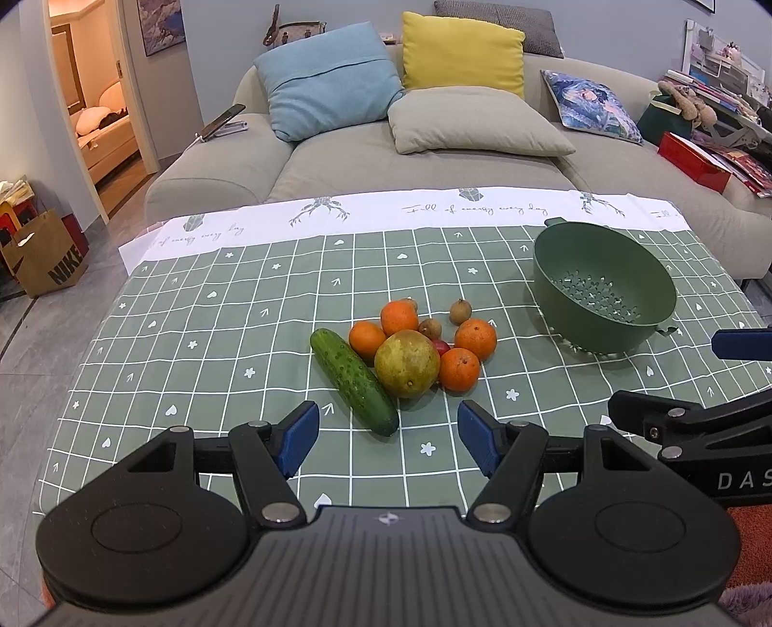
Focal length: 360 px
Q: distance between the beige cushion at (470, 118) and the green cucumber at (344, 366)? Tell me briefly. They're about 28.6 inches apart.
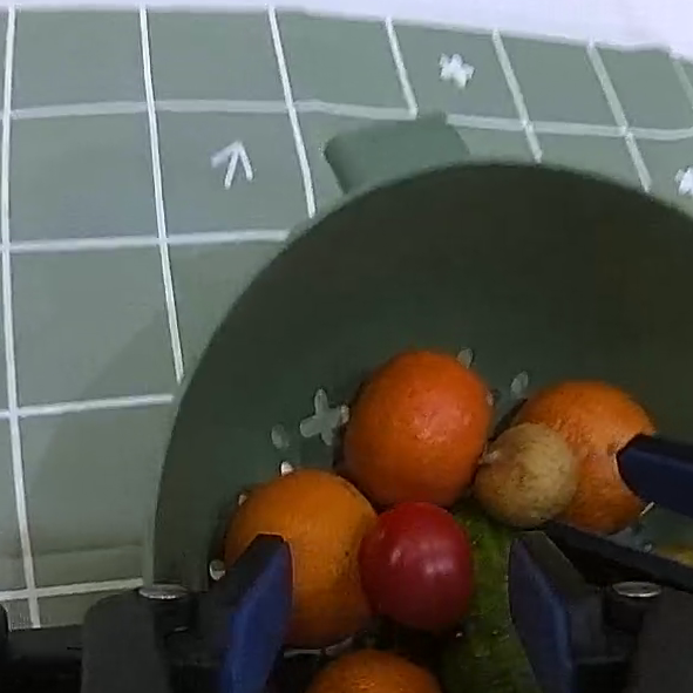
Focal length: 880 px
Q: distance between the small round brown fruit at (529, 470) and the green bowl at (556, 274)? Tell me briefly. They're about 2.3 inches apart.
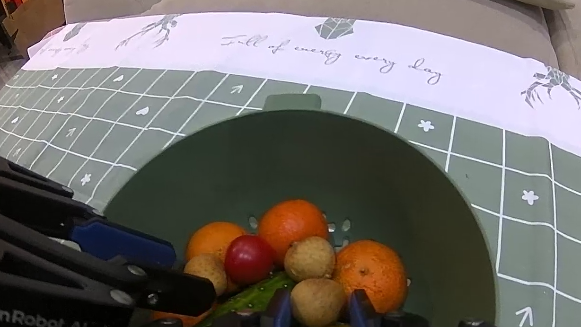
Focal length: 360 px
Q: distance between the green bowl at (374, 186) and the red cherry tomato at (249, 262)? Tell me briefly. They're about 3.2 inches apart.
